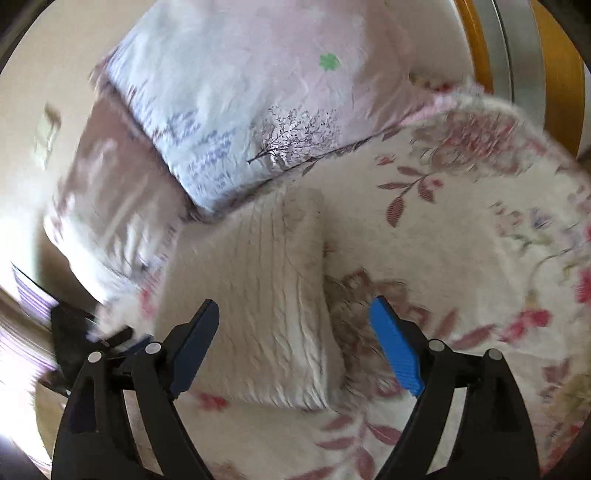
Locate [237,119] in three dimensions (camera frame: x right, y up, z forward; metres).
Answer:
(-0.074, 0.154, 0.256)

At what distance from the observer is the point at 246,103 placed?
9.51 inches

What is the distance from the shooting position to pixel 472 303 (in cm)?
12.8

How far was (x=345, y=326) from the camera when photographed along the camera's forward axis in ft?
0.576

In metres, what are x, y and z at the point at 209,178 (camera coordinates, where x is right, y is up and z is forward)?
(-0.133, 0.095, 0.324)

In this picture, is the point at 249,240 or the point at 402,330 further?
the point at 249,240

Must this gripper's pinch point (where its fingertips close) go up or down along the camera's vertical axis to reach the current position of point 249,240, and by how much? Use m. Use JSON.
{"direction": "up", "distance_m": 0.036}

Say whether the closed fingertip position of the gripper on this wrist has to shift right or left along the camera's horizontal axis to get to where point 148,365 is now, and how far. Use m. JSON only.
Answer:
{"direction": "left", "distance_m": 0.052}

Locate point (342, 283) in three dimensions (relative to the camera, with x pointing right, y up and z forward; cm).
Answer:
(4.3, -3.9, 20.1)

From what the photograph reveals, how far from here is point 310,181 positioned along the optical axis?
1.004ft

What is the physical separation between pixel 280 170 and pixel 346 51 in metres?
0.198

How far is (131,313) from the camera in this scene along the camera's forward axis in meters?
0.398

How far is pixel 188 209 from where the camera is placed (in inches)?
15.07

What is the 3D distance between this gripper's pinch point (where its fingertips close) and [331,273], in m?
0.090

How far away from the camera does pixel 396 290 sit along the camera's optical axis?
170 millimetres

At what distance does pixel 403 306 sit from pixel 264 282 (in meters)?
0.114

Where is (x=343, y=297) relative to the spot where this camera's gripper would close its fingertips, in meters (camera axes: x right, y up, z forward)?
(0.041, -0.014, 0.063)

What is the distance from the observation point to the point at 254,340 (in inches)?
6.33

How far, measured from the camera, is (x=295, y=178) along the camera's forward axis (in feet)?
1.079

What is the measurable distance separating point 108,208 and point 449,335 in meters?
0.511

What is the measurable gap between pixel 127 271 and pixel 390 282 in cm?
50.5

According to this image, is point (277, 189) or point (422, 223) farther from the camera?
point (277, 189)

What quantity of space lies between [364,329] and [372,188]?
15.5 cm

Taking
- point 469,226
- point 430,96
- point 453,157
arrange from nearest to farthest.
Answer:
point 469,226 < point 453,157 < point 430,96

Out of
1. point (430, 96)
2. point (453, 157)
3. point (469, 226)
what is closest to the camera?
point (469, 226)

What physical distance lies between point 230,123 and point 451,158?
27.6cm

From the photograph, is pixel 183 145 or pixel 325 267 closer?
pixel 325 267
